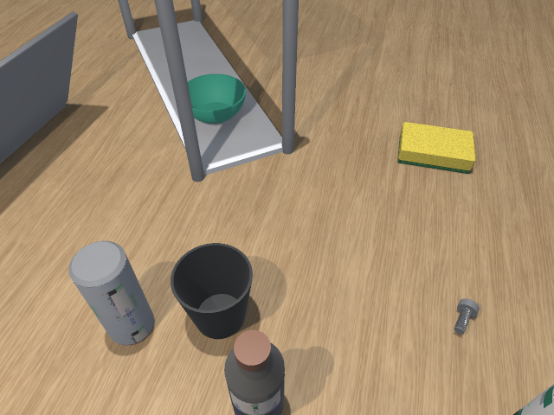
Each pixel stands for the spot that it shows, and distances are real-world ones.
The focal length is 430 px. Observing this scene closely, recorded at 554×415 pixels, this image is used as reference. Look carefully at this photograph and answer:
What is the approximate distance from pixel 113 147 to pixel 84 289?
1.246 ft

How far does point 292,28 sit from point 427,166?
304 mm

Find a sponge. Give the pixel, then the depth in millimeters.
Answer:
(436, 148), 675 millimeters

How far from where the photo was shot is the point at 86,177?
678 mm

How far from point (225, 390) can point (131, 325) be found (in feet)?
0.402

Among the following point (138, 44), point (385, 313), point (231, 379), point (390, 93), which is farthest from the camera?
point (138, 44)

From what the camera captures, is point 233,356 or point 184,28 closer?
point 233,356

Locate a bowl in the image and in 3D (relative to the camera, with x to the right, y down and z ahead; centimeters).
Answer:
(215, 97), at (-11.0, -19.9, 78.4)

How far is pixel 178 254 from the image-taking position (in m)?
0.580

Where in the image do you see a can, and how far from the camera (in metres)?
(112,291), 0.414 metres

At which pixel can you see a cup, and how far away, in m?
(214,288), 0.527 m

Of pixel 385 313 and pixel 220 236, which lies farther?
pixel 220 236

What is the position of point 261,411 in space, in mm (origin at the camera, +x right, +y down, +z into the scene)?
(-14, 185, 394)

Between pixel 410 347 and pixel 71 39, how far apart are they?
658 mm

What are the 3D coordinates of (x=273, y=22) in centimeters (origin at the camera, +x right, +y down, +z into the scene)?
(-0.7, -43.4, 101.8)

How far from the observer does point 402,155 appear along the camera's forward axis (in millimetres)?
682

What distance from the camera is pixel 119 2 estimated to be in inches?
35.77

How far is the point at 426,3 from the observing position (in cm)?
108.6

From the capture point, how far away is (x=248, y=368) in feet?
1.141

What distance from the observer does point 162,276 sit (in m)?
0.558

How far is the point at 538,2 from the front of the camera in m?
1.086
